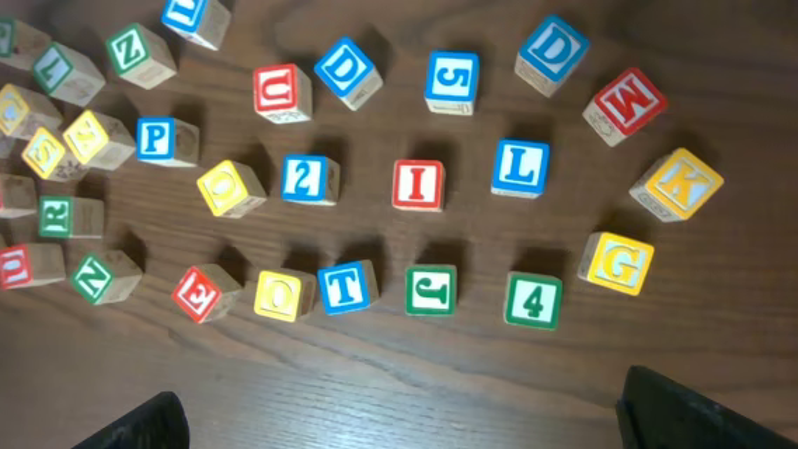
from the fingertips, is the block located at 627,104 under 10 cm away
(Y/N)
N

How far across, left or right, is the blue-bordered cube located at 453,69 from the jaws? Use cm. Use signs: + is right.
3.9

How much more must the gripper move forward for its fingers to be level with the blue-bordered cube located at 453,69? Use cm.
22.8

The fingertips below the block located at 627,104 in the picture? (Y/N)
Y

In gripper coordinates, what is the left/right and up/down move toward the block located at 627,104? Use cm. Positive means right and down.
(13.6, -4.0)

